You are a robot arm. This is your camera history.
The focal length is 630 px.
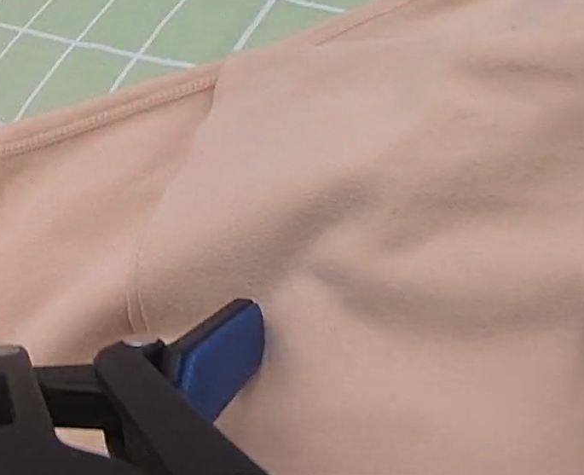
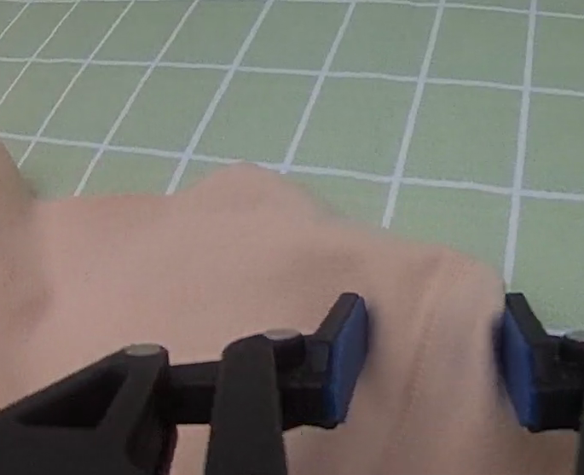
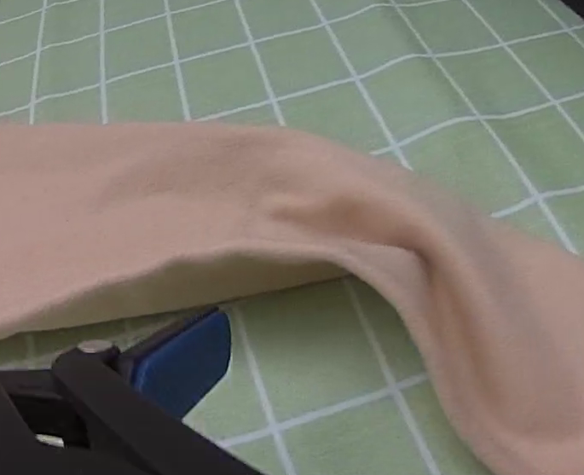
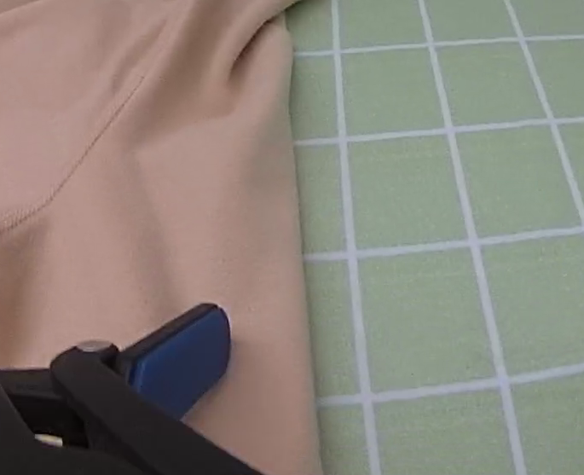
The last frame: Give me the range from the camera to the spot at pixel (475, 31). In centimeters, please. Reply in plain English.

It's roughly 24.9 centimeters from the lens.

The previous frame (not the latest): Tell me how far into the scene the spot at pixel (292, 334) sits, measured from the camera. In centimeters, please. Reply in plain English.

The camera is 20.5 centimeters from the spot at pixel (292, 334).

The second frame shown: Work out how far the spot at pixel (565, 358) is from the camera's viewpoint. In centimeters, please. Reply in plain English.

Depth: 9.4 centimeters.

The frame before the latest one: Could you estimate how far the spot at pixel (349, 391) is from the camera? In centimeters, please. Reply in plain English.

The camera is 19.1 centimeters from the spot at pixel (349, 391).

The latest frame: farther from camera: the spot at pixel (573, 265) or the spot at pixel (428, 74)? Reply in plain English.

Probably the spot at pixel (428, 74).

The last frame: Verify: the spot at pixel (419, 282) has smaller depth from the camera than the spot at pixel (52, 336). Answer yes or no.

No

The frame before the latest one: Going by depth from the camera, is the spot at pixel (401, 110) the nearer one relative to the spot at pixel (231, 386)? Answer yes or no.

No

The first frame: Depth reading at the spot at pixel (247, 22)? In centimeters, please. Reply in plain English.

About 23.8 centimeters.

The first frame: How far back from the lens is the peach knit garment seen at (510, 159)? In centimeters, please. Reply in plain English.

I'd say 14.2 centimeters.

